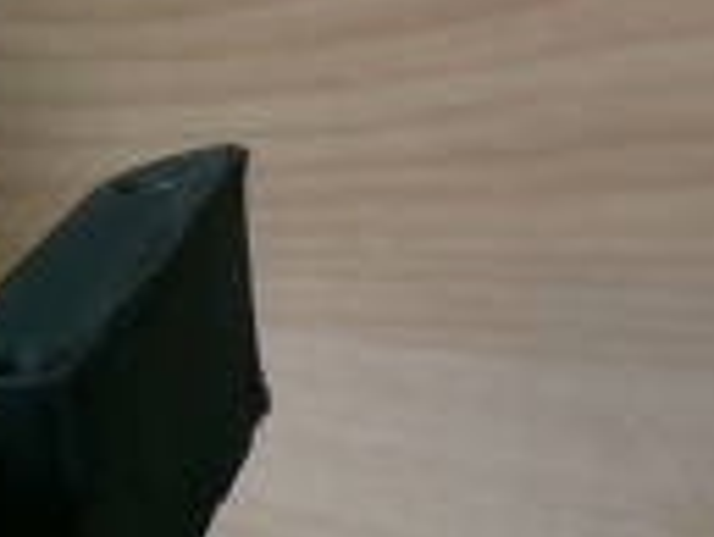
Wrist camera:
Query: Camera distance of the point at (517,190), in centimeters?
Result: Roughly 18.0 cm
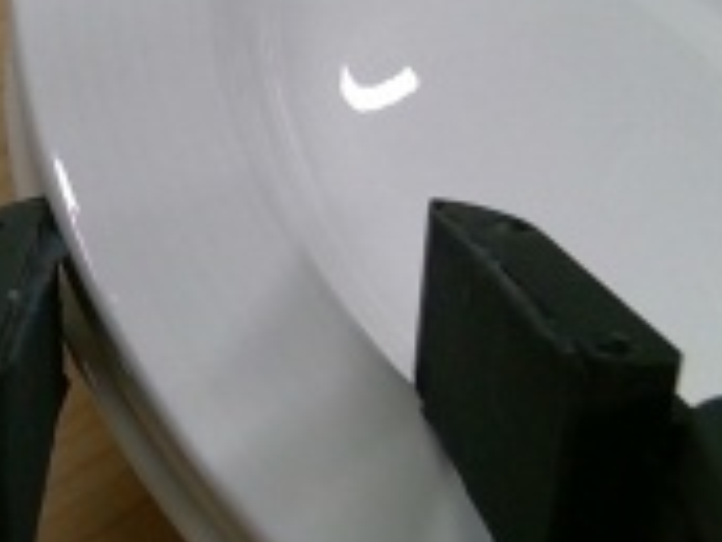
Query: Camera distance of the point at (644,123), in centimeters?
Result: Roughly 19.7 cm
